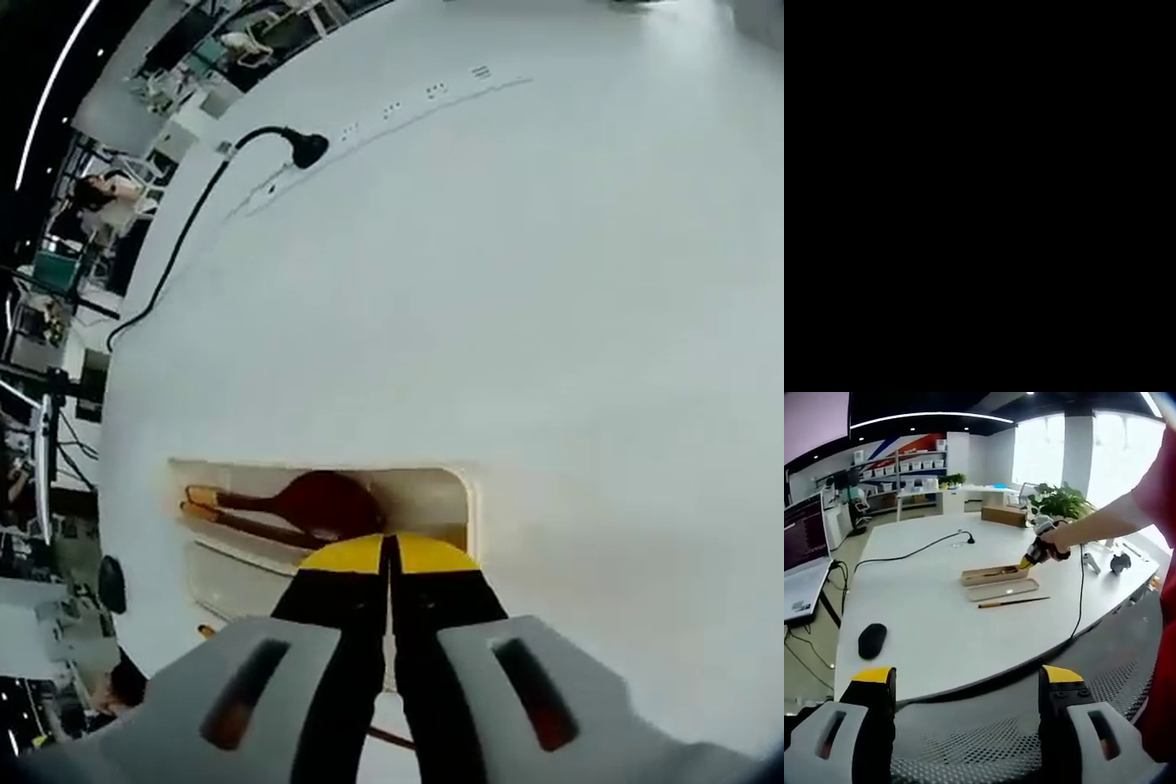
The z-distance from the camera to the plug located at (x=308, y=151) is 0.250 m.
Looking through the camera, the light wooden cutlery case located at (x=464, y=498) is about 0.139 m away.
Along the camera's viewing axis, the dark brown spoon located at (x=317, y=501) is 0.157 m out.
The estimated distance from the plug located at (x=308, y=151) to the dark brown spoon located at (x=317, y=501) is 0.288 m.
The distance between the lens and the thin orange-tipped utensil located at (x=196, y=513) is 0.228 m.
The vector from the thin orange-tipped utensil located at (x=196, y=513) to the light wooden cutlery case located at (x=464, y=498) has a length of 0.210 m.
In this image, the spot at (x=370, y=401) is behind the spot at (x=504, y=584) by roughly 0.052 m.
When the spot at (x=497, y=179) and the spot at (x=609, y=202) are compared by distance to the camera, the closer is the spot at (x=609, y=202).
